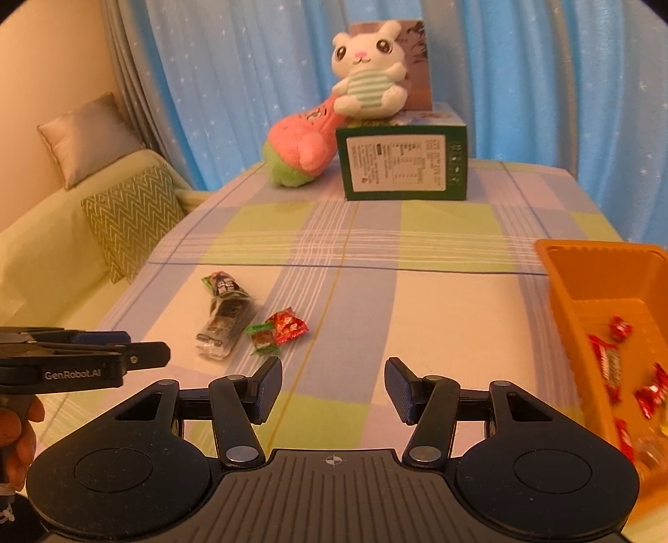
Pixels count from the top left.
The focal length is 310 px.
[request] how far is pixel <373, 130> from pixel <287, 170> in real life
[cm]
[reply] 19.7
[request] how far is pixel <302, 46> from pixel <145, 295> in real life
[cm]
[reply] 76.0
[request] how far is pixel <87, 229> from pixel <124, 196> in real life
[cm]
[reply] 21.2
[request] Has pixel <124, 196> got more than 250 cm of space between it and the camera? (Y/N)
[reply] N
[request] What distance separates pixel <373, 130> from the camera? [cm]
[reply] 42.8
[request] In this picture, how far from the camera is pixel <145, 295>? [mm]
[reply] 417
